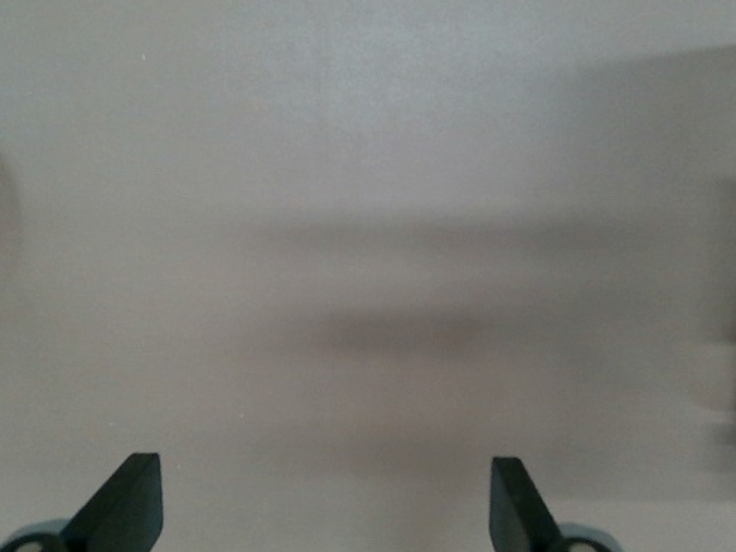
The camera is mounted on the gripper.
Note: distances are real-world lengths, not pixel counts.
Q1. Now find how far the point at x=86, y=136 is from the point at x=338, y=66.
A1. The distance from the point at x=338, y=66 to the point at x=86, y=136 is 23.2 cm.

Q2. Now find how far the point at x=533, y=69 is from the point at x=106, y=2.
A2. The distance from the point at x=106, y=2 to the point at x=533, y=69 is 36.1 cm.

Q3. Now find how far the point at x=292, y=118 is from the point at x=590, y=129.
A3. The distance from the point at x=590, y=129 to the point at x=292, y=118 is 25.2 cm.

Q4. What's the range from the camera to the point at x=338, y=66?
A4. The point at x=338, y=66 sits 47.8 cm from the camera.

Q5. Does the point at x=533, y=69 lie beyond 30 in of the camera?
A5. no

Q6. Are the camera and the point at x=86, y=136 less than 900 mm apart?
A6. yes

